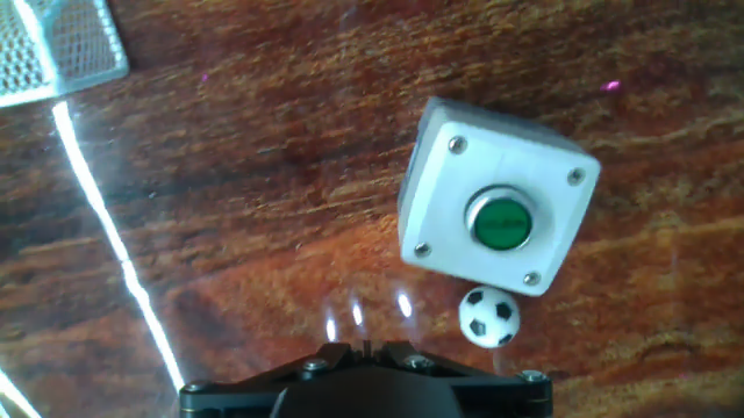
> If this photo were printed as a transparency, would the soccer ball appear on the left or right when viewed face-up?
right
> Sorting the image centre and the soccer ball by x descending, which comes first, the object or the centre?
the object
